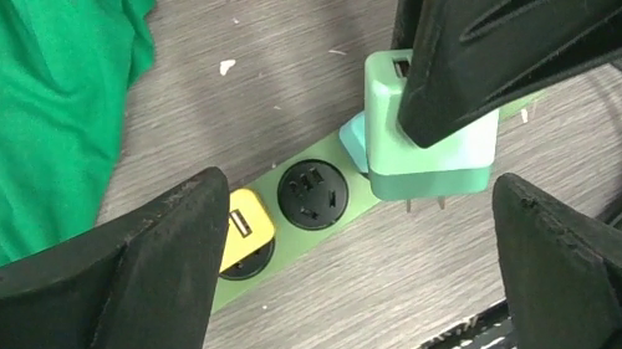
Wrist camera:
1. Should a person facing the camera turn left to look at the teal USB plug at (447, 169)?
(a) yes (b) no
a
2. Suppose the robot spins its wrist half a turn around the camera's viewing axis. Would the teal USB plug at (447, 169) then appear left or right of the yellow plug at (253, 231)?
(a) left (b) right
a
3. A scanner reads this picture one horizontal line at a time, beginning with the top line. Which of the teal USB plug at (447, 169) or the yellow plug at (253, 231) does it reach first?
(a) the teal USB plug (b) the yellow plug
a
